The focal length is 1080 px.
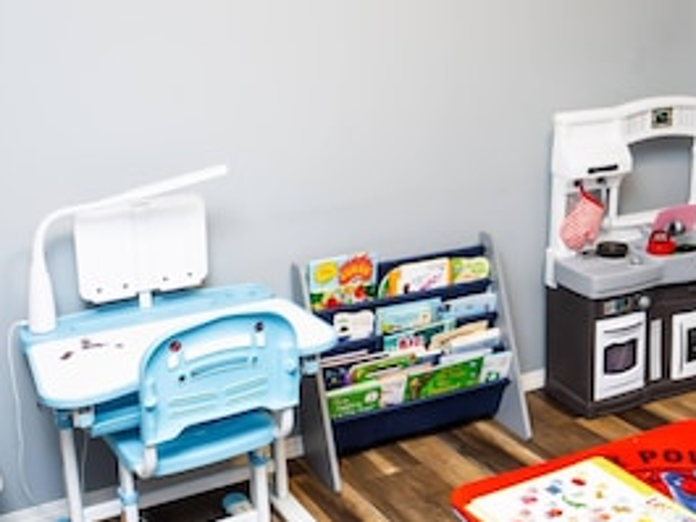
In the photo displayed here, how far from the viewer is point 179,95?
3.00 m

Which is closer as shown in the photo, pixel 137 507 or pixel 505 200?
pixel 137 507

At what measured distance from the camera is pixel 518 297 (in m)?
3.71

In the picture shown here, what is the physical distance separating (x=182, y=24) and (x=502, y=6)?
107 cm

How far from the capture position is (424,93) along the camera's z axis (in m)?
3.36

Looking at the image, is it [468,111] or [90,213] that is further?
[468,111]

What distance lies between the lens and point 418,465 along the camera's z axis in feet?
10.9

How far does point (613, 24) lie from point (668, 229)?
74 cm

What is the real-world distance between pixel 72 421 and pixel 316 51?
4.06 ft

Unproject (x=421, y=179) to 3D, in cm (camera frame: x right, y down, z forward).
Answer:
(24, -26, 343)

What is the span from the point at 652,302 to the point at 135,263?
1676mm

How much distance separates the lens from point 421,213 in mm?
3463

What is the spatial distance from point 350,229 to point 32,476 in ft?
3.66

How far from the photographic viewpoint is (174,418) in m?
2.55

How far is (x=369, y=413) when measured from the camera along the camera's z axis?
3331mm

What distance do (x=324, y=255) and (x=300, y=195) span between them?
0.69 feet

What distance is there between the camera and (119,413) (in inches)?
104

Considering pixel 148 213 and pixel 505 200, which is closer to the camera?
pixel 148 213

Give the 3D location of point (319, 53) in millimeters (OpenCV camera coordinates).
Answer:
(-83, -609, 3159)

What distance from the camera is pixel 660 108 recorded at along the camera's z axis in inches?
147

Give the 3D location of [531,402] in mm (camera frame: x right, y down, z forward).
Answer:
(630, 481, 3710)
